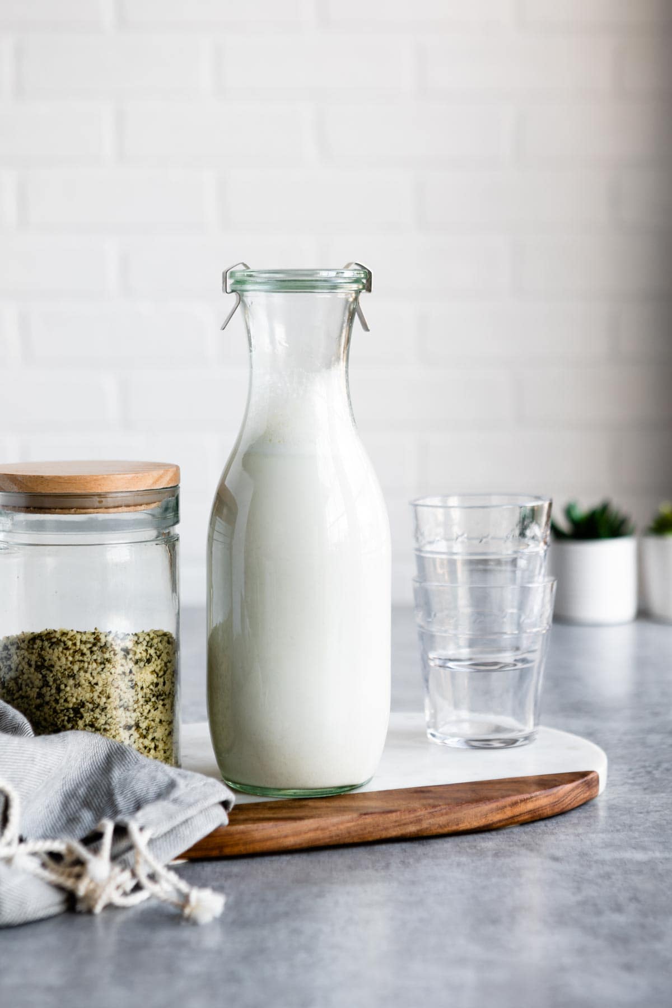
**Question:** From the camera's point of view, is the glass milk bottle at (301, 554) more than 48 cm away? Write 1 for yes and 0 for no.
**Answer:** 1

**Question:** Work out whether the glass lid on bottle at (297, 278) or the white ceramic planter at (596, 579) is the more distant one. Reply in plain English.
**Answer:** Seen from the camera, of the glass lid on bottle at (297, 278) and the white ceramic planter at (596, 579) the further one is the white ceramic planter.

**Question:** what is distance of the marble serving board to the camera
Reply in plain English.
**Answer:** From the lens, the marble serving board is about 83.8 cm away.

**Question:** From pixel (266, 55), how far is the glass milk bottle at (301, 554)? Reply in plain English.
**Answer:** From pixel (266, 55) to the glass milk bottle at (301, 554) it is 83.1 cm.

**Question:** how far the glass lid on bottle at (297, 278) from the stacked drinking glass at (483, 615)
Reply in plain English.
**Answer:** From the glass lid on bottle at (297, 278) to the stacked drinking glass at (483, 615) it is 21.4 cm.

